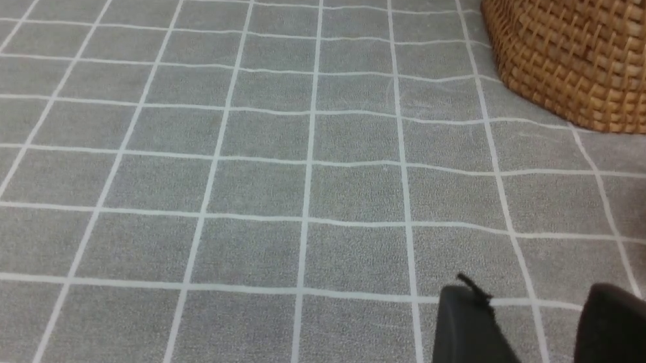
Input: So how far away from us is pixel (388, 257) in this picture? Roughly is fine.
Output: I'd estimate 26 cm.
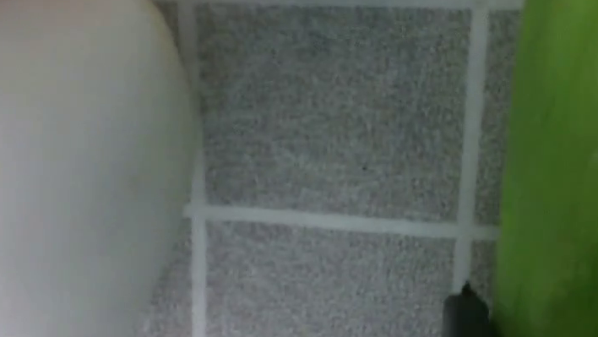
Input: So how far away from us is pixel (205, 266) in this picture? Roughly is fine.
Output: I'd estimate 15 cm.
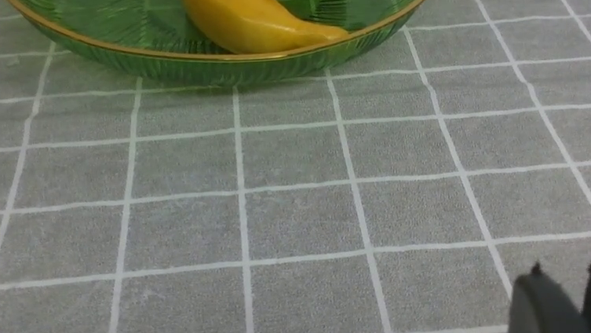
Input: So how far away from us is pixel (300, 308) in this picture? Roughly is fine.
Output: I'd estimate 26 cm.
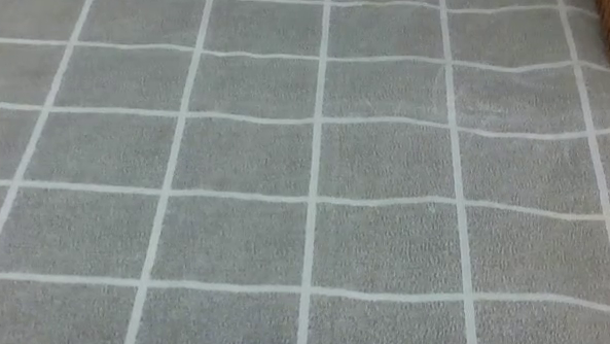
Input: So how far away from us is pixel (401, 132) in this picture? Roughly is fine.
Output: I'd estimate 33 cm.
